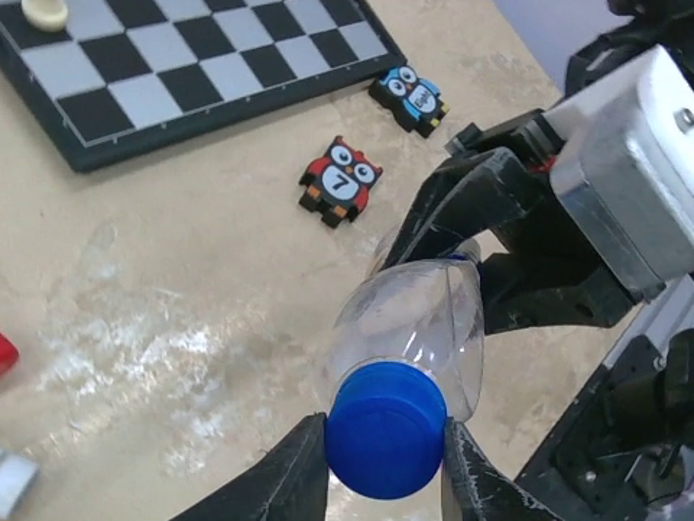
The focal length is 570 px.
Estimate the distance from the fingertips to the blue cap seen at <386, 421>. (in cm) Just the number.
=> 0.8
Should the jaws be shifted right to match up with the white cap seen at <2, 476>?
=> No.
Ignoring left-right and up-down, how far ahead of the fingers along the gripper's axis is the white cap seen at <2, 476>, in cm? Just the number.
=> 4.7
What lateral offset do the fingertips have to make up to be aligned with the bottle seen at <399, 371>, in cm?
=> 0.4 to the right
